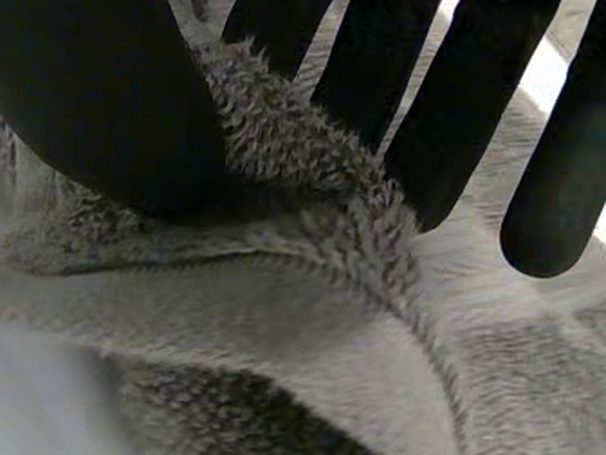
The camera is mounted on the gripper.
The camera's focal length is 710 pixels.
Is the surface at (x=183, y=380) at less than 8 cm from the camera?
No.
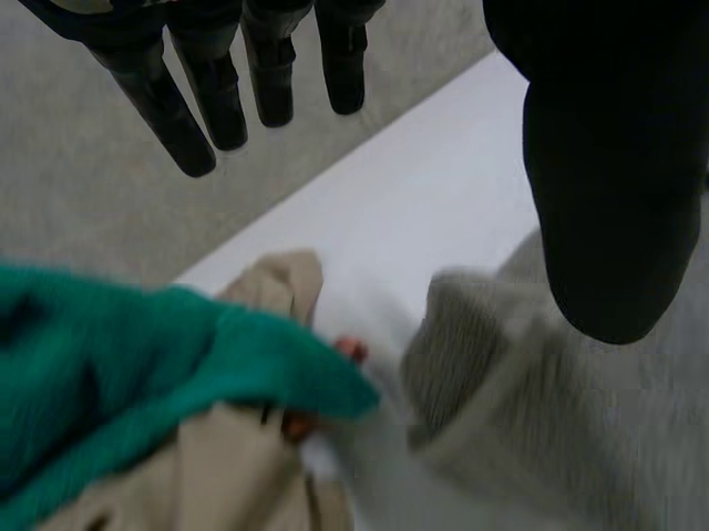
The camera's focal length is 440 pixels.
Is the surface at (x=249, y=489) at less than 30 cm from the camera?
Yes.
